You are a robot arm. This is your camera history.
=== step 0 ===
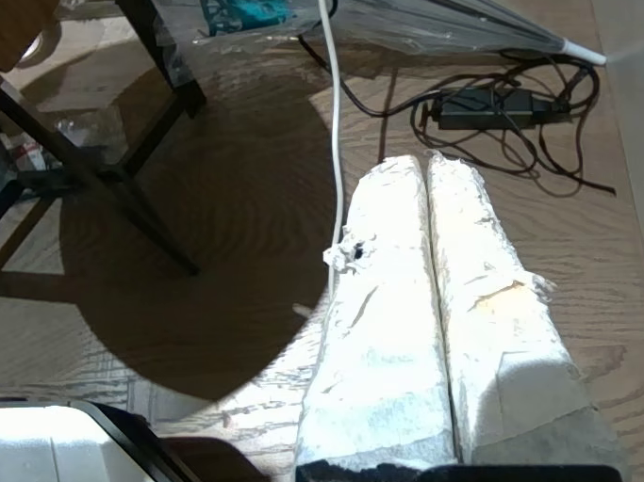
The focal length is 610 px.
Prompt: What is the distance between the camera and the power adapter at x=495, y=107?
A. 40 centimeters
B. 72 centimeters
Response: B.

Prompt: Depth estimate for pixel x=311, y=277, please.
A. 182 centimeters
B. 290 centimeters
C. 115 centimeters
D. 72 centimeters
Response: D.

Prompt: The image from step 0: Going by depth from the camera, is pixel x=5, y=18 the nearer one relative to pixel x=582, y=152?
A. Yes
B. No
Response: A.

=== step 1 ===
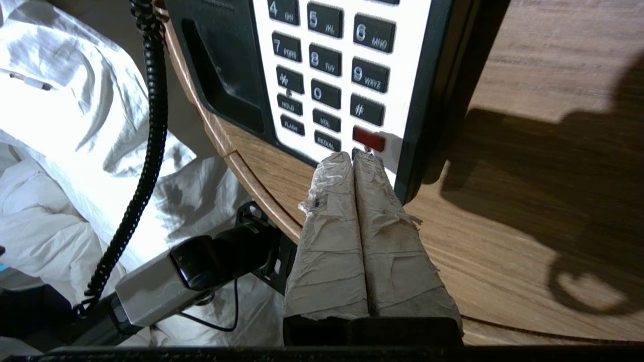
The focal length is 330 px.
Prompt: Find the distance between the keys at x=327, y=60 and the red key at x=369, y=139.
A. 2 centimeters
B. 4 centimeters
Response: B.

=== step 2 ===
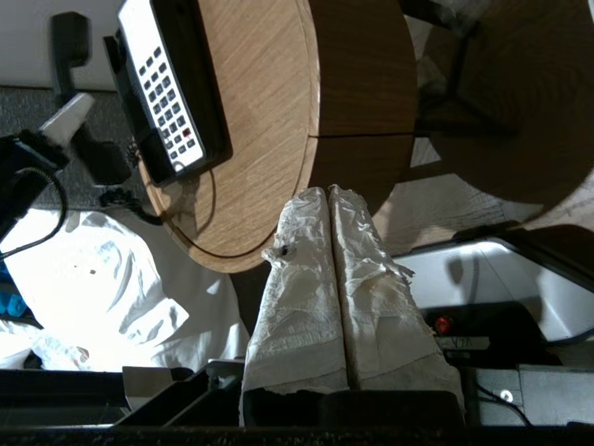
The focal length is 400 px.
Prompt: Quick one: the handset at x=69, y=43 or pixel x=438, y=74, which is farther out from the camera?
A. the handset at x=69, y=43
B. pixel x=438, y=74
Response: B.

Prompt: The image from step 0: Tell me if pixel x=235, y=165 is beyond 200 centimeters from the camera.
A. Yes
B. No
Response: B.

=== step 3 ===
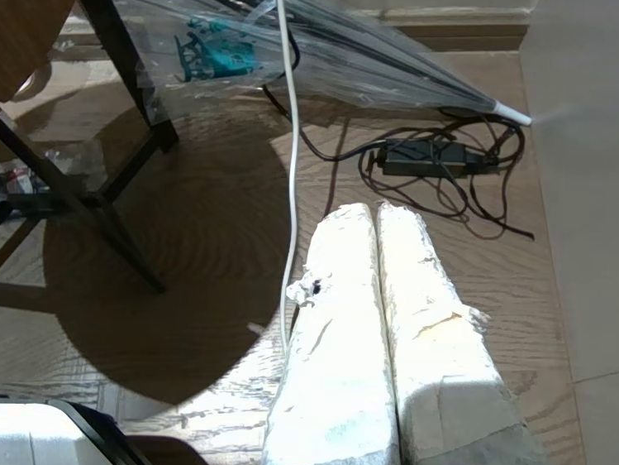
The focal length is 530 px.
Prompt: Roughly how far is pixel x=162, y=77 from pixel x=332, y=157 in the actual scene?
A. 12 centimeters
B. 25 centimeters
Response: B.

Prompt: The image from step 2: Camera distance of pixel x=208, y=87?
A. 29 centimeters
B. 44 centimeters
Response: B.

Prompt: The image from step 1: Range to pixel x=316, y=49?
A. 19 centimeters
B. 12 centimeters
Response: B.

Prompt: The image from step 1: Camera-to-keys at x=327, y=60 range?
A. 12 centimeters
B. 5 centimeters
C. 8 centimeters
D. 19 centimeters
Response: A.

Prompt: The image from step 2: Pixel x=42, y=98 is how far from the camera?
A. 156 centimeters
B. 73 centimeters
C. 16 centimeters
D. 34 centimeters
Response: B.

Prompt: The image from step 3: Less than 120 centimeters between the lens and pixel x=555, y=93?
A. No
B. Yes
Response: B.

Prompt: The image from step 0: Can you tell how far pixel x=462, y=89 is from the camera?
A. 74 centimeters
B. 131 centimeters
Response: A.

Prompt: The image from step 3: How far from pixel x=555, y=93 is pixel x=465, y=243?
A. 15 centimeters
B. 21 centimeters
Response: B.

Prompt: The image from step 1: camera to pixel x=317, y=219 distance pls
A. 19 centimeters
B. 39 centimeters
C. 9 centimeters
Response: C.

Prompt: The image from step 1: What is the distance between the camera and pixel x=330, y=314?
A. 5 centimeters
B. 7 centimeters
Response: B.

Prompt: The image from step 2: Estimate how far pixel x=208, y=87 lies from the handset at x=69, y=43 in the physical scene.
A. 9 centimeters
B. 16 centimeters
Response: B.

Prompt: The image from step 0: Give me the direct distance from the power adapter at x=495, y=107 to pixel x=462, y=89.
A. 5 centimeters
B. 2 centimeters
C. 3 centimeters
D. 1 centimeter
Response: A.

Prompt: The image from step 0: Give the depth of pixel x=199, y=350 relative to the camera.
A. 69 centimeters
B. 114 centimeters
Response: A.

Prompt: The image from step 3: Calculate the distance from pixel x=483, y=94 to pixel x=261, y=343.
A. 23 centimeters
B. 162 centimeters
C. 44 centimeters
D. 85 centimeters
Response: C.

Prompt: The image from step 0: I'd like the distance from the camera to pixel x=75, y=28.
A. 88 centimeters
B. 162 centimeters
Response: A.

